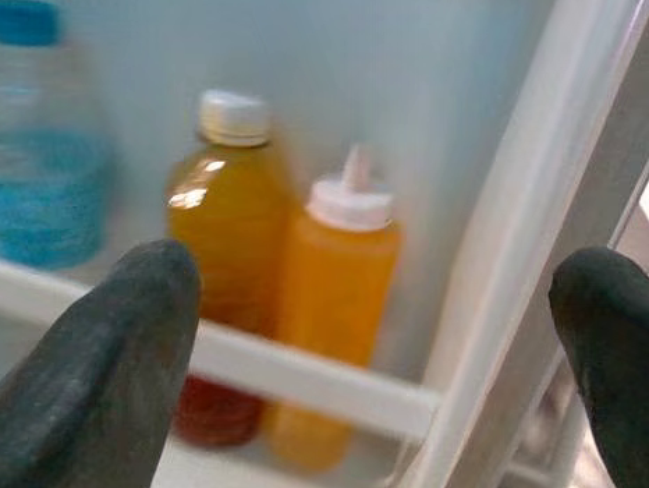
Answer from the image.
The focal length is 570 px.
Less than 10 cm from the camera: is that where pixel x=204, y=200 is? no
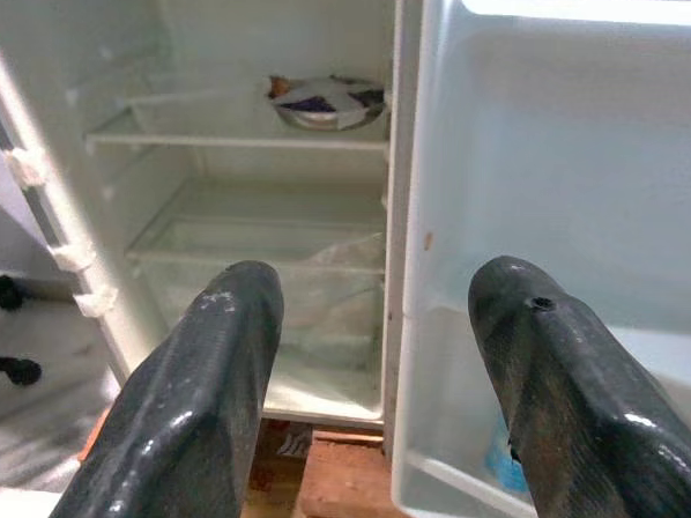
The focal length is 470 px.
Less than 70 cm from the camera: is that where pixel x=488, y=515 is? yes
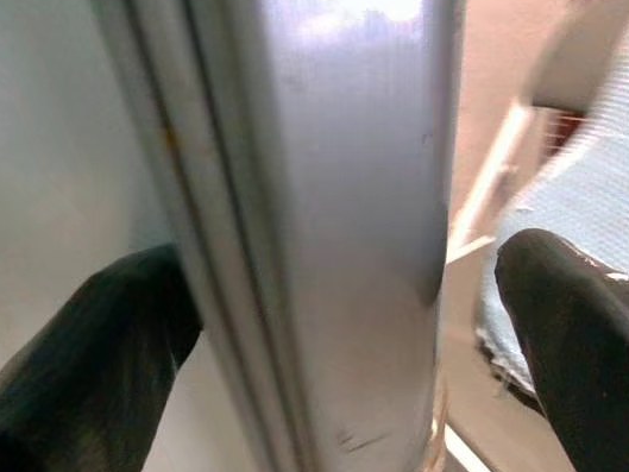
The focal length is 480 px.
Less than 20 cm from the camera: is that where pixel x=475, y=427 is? no
